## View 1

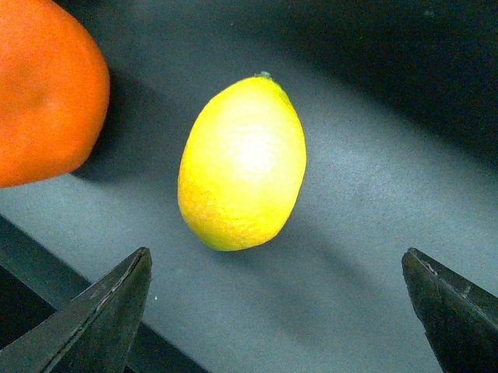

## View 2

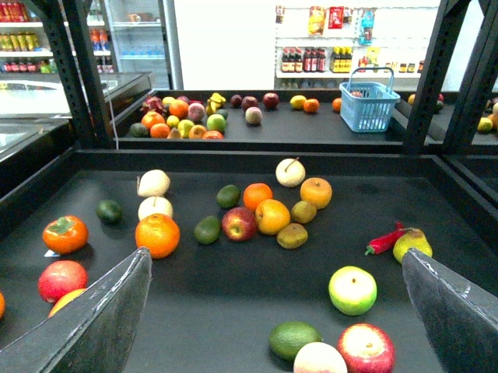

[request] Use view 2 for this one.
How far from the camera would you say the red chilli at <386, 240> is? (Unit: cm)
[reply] 69 cm
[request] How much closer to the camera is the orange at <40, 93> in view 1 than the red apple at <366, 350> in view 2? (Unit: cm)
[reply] 31 cm
